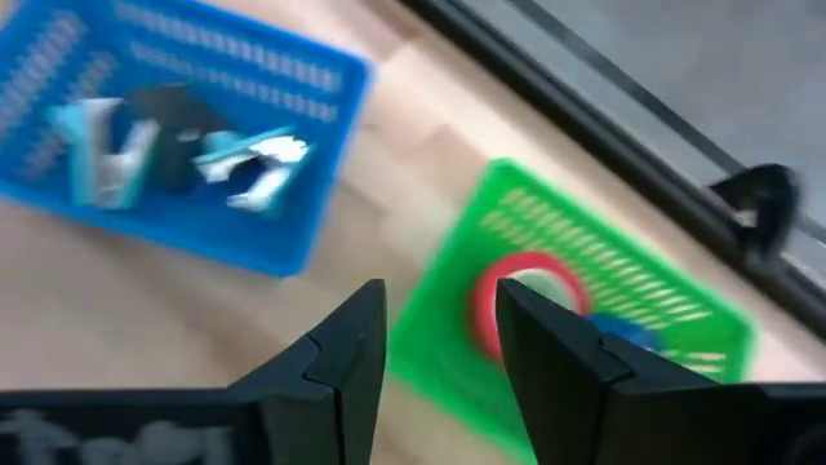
The approach depth from the fingertips to the green basket at (584,273) is about 114 mm.
With respect to the gripper tips, the lateral displacement of the green basket at (584,273) is 85 mm right.
